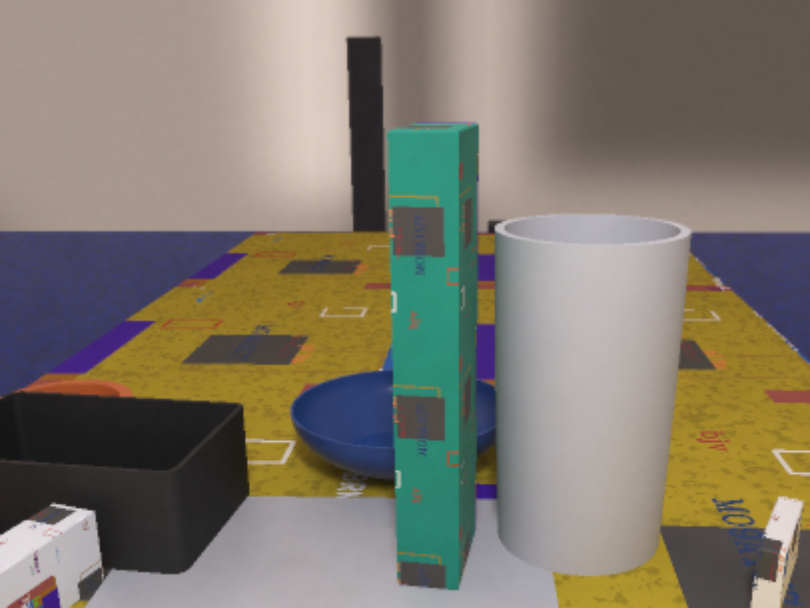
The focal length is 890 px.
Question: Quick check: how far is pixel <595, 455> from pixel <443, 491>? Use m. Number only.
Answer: 0.070

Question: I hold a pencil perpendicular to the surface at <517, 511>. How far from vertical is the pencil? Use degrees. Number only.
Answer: 88

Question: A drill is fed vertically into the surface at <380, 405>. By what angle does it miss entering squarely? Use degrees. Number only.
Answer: 41

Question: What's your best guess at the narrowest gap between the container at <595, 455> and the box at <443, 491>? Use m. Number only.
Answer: 0.008

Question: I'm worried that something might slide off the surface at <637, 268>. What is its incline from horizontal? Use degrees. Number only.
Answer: 89

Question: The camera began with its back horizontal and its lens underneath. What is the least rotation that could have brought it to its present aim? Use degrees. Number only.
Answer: 76

